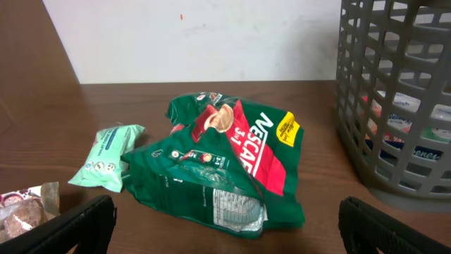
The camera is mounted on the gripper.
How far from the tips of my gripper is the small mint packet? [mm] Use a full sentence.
Distance from the claw tips to the small mint packet is estimated at 296 millimetres.
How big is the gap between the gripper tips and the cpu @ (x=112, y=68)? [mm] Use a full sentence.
No cpu in view, so I can't say.
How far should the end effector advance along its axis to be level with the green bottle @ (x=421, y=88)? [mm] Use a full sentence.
This photo doesn't show any green bottle.
